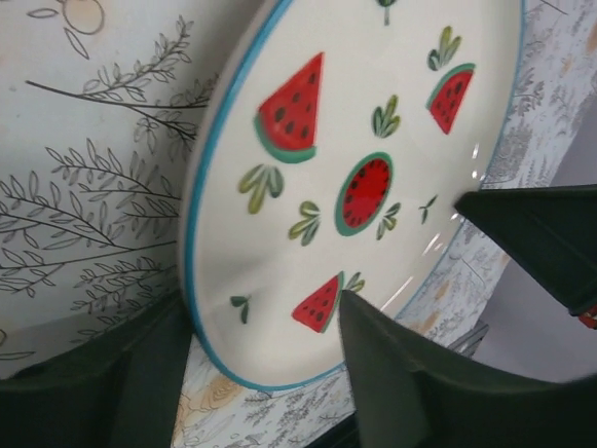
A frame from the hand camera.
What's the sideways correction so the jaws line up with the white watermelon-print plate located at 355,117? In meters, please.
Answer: Right by 0.035 m.
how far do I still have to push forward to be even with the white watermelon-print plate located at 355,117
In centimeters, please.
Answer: About 5.9 cm.
